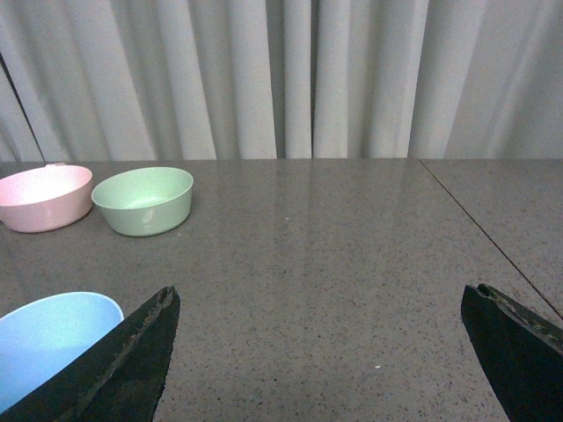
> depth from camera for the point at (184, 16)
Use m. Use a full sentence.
Looking through the camera, the point at (184, 16) is about 0.534 metres away.
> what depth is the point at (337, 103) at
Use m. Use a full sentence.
The camera is separated from the point at (337, 103) by 0.597 metres.
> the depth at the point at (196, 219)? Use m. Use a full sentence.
From where the picture was taken, the point at (196, 219) is about 0.448 metres away.
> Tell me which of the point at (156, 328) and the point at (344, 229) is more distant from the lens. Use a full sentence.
Comparing the point at (156, 328) with the point at (344, 229), the object at greater depth is the point at (344, 229).
